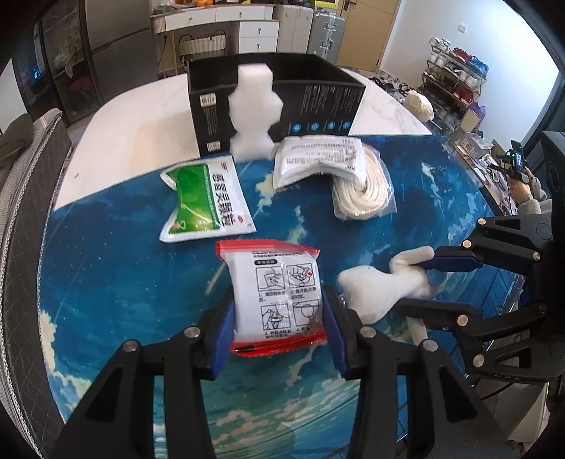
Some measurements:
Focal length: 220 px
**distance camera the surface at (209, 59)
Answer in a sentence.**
The surface at (209, 59) lies at roughly 17.9 cm from the camera.

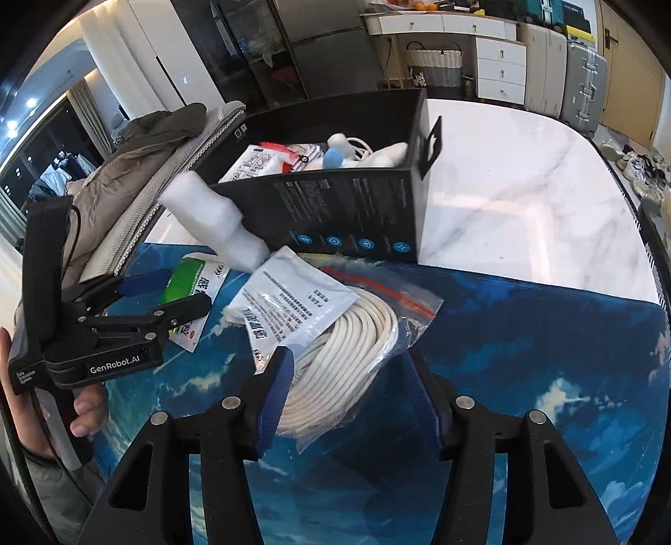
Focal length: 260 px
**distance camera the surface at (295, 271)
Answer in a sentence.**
The surface at (295, 271) lies at roughly 16.6 cm from the camera.

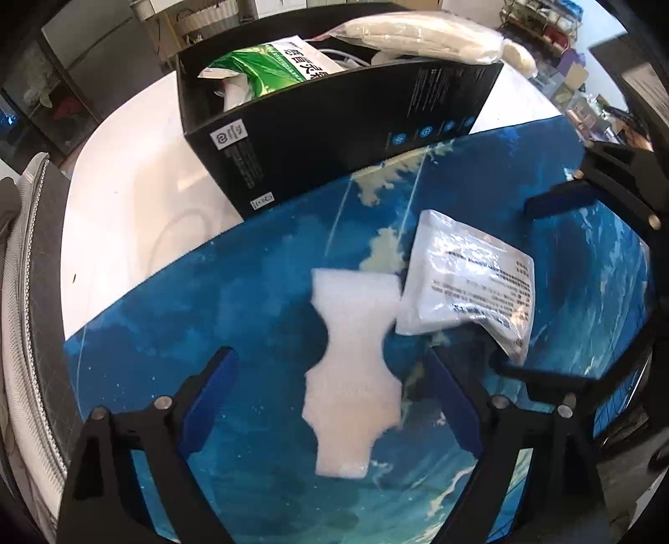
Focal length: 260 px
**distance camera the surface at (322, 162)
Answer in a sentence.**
The surface at (322, 162) lies at roughly 11.9 cm from the camera.

